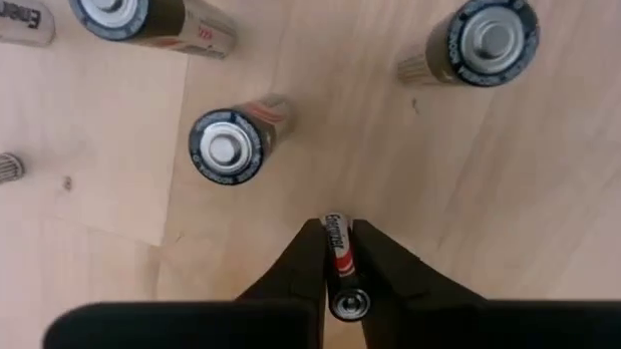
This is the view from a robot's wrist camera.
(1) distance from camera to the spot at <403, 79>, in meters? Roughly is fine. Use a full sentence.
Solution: Looking through the camera, the spot at <403, 79> is about 0.09m away.
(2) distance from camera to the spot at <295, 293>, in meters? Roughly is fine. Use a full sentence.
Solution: Looking through the camera, the spot at <295, 293> is about 0.06m away.
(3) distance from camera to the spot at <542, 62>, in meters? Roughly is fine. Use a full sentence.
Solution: Looking through the camera, the spot at <542, 62> is about 0.09m away.
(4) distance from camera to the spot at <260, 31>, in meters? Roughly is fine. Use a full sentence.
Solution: Looking through the camera, the spot at <260, 31> is about 0.10m away.
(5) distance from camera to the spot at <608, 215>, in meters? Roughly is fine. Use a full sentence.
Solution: Looking through the camera, the spot at <608, 215> is about 0.10m away.
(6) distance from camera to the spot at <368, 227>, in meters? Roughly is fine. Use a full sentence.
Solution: Looking through the camera, the spot at <368, 227> is about 0.10m away.
